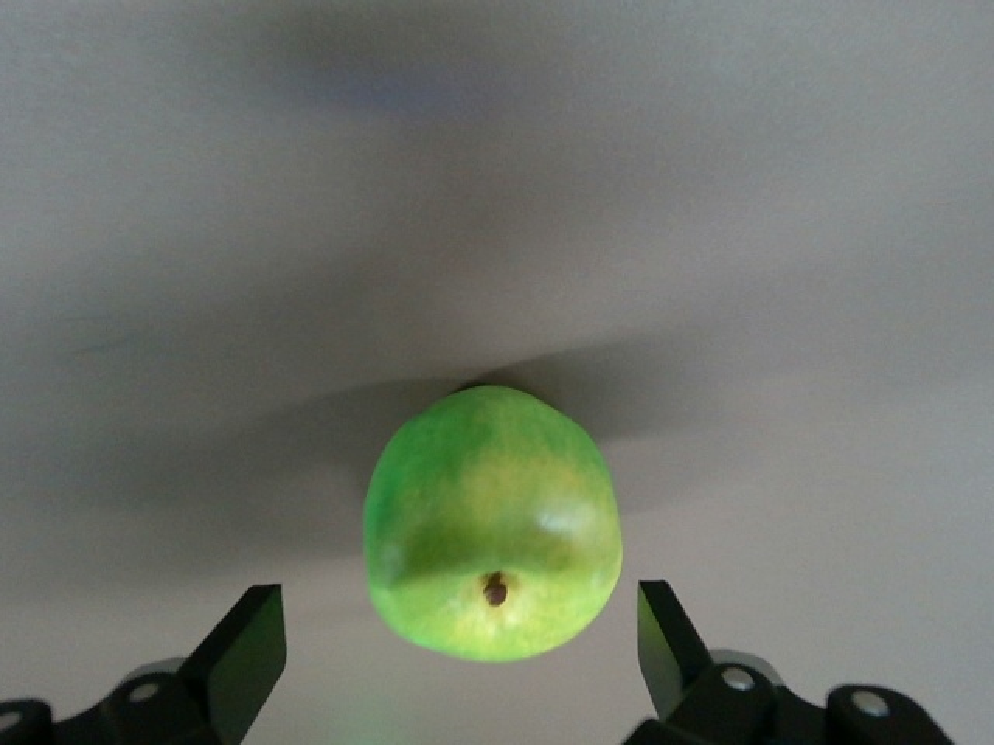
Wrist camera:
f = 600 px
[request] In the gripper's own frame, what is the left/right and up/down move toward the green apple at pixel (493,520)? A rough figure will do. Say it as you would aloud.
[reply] right nine millimetres, up twenty-two millimetres
